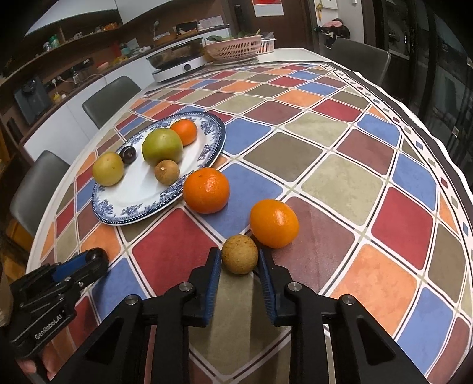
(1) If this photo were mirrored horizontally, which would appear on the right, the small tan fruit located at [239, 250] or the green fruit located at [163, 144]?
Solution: the green fruit
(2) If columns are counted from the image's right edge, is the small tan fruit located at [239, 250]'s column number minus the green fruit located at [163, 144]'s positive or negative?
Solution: negative
